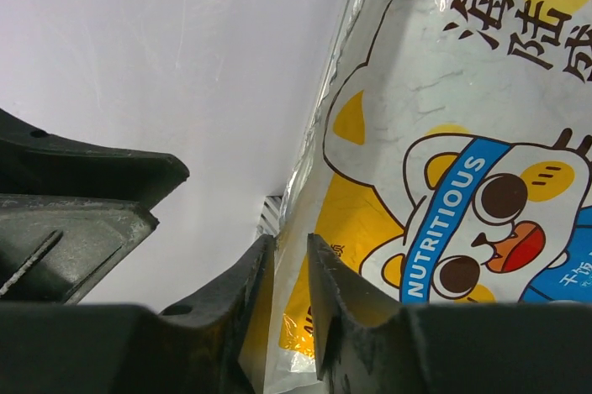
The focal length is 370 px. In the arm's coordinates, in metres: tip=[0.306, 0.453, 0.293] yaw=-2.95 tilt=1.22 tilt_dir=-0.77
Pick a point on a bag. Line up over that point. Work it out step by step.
Bag: at (468, 191)
Where the gripper would land: (417, 230)
Error right in the picture ≈ 0.019 m
Error up in the picture ≈ 0.020 m
Picture right, in the arm's axes = (cos(yaw), sin(yaw)) = (cos(-2.95), sin(-2.95)) = (-0.982, -0.190)
Picture up, in the arm's axes = (-sin(yaw), cos(yaw)) = (0.190, -0.982)
Move = error right × picture right + error up × picture up = 0.019 × (-0.982, -0.190) + 0.020 × (0.190, -0.982) = (-0.015, -0.023) m
New position = tip + move = (0.306, 0.453) + (-0.015, -0.023) = (0.291, 0.430) m
Distance to move = √((-0.015)² + (-0.023)²) = 0.027 m
Lined up before the move (within 0.02 m)? 0.027 ≥ 0.02, so no
